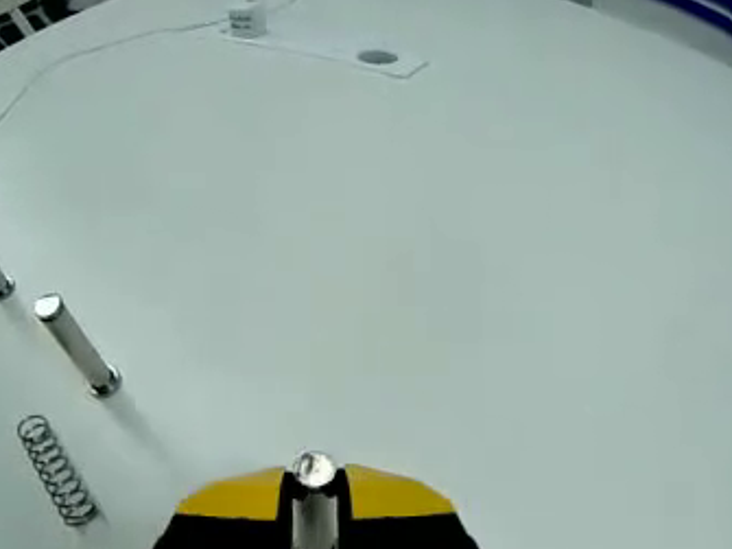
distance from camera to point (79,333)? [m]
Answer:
0.154
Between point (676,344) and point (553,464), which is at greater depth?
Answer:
point (676,344)
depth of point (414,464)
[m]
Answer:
0.168
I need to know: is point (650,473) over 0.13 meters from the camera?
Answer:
yes
